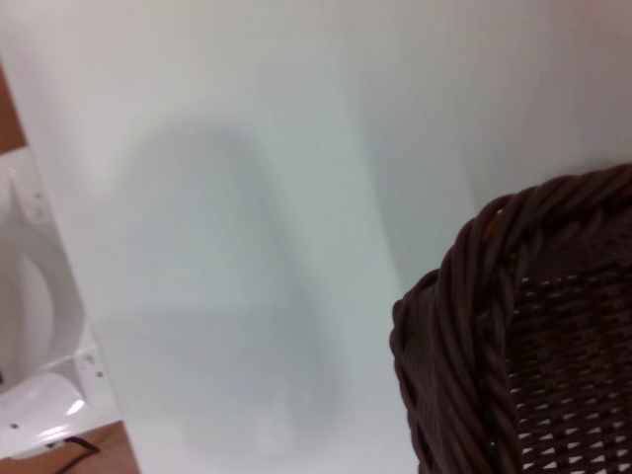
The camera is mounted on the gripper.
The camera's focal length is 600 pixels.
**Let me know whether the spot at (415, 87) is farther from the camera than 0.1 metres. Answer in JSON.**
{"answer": true}

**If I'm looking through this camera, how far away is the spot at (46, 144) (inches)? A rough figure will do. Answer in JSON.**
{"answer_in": 12}

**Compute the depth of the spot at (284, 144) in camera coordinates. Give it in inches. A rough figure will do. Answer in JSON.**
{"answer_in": 12}

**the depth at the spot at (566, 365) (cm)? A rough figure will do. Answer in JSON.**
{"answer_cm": 27}

